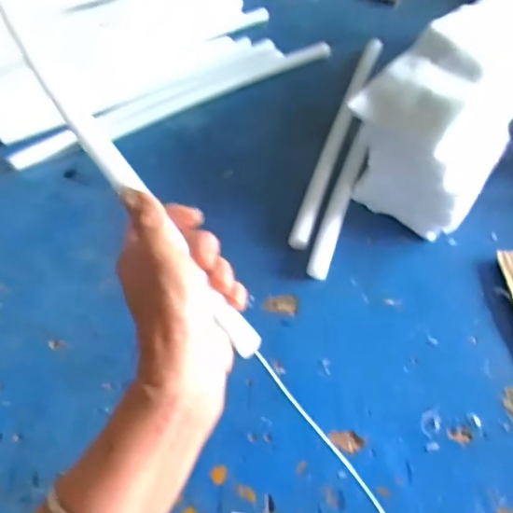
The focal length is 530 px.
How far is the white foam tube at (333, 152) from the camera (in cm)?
55.7
